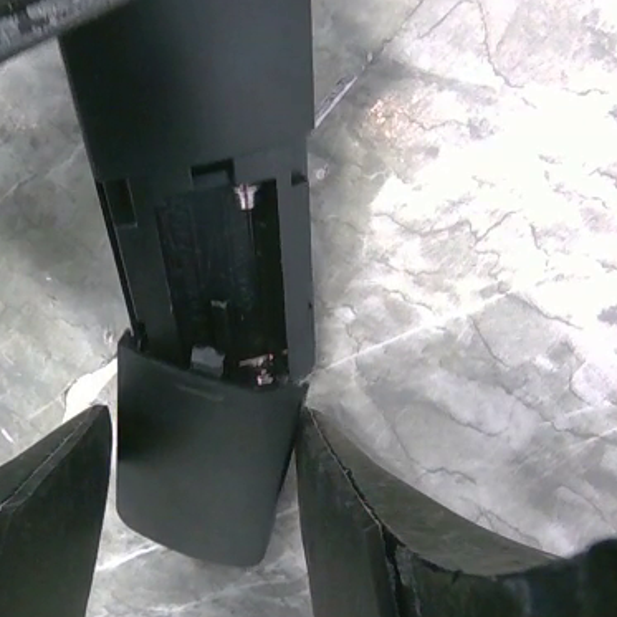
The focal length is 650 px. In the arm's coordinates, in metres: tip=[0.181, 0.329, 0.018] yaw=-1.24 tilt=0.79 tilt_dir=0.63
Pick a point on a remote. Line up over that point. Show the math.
Remote: at (196, 100)
Spot straight below the gripper: (200, 424)
Gap right in the image ≈ 0.012 m
Gap up in the image ≈ 0.063 m
Image right, in the arm's axes = (cos(yaw), sin(yaw)) = (cos(-1.24), sin(-1.24)) = (0.325, -0.946)
Image up, in the arm's axes = (-sin(yaw), cos(yaw)) = (0.946, 0.325)
Move = gap right × image right + gap up × image up = 0.012 × (0.325, -0.946) + 0.063 × (0.946, 0.325) = (0.063, 0.009) m
New position = tip + move = (0.181, 0.329) + (0.063, 0.009) = (0.244, 0.338) m
Distance to move = √(0.063² + 0.009²) = 0.064 m
Lined up already (within 0.02 m)? 0.064 ≥ 0.02, so no
